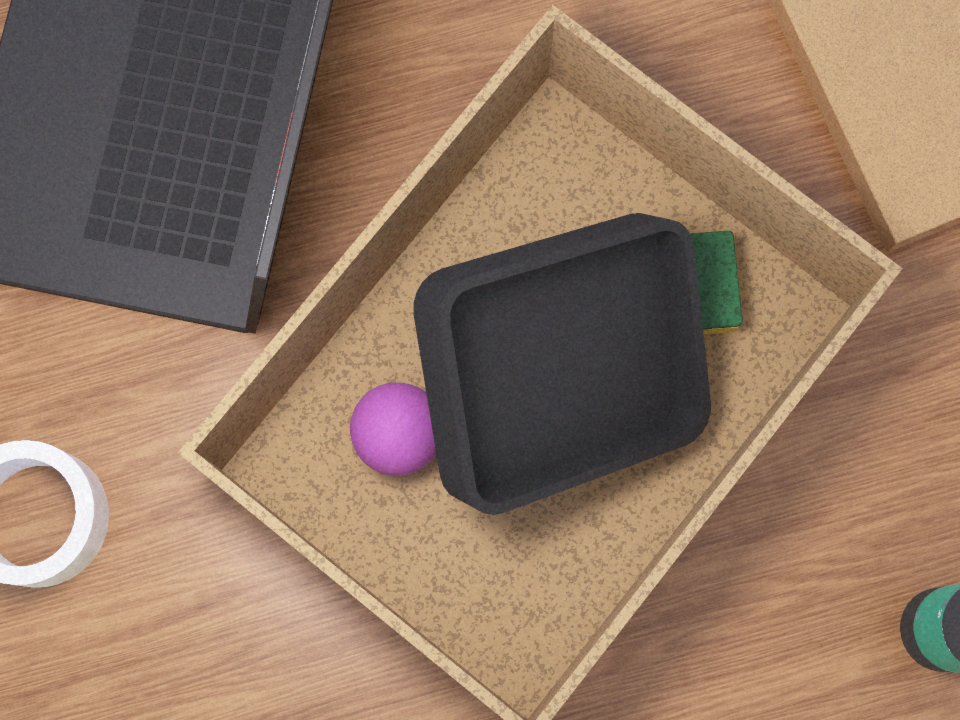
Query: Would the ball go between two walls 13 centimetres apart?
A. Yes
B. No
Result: A
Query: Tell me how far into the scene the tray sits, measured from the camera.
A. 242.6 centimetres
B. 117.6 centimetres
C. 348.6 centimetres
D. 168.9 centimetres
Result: B
